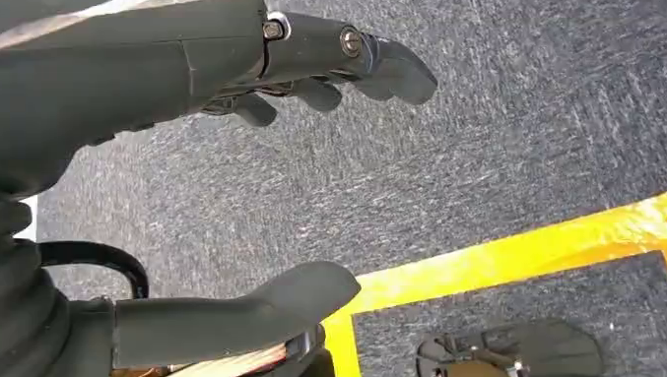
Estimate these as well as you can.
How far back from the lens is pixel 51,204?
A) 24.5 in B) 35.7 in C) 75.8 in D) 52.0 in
D

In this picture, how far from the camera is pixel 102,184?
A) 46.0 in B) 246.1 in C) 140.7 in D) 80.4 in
A

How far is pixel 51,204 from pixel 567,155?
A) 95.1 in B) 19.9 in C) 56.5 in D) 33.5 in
C

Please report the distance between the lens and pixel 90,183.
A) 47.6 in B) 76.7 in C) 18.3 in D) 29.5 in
A

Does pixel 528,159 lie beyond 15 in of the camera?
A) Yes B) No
A

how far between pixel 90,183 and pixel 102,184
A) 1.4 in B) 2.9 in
B

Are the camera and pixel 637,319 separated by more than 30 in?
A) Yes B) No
B

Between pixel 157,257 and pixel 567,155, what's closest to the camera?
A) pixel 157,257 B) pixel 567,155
B

